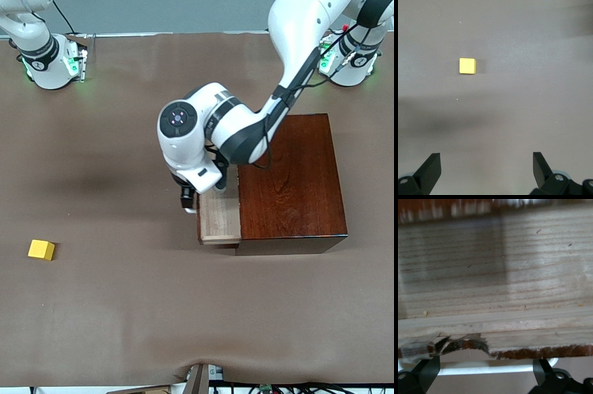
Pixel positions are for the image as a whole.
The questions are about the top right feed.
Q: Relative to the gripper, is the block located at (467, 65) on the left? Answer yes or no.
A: yes
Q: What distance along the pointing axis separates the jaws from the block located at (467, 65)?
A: 376 mm or so.
